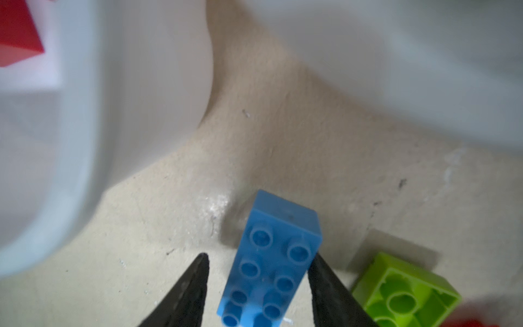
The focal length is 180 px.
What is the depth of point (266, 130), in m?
0.087
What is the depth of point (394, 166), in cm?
8.2
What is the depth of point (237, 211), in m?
0.100
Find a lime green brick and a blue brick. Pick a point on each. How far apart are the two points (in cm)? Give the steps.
Lime green brick: at (404, 295), depth ≈ 8.5 cm
Blue brick: at (280, 242), depth ≈ 7.9 cm
Difference across the image ≈ 6.4 cm
Depth difference = 8.5 − 7.9 = 0.6 cm
Straight-line distance = √(difference across the image² + depth difference²) = √(6.4² + 0.6²) = 6.4 cm
